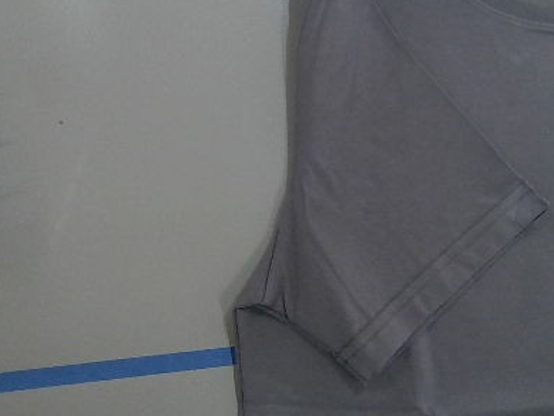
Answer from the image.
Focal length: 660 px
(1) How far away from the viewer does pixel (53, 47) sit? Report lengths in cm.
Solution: 40.0cm
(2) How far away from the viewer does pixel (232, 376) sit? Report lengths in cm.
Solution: 37.0cm
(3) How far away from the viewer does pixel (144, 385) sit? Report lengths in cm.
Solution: 36.0cm
